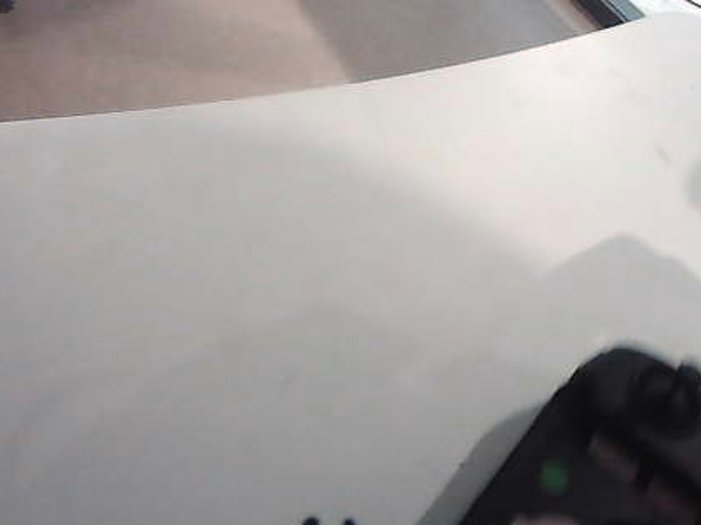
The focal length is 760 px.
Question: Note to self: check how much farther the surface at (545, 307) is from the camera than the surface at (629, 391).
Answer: The front-to-back separation from the surface at (629, 391) back to the surface at (545, 307) is 5.9 cm.

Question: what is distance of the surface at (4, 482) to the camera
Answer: From the viewpoint of this photo, the surface at (4, 482) is 27.7 cm away.

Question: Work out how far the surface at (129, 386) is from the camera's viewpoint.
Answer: The distance between the lens and the surface at (129, 386) is 30.7 cm.

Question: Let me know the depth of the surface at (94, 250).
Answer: The camera is separated from the surface at (94, 250) by 34.3 cm.

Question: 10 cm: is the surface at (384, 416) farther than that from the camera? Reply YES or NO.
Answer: YES

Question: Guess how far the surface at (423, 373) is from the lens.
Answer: The camera sees the surface at (423, 373) at a depth of 33.3 cm.

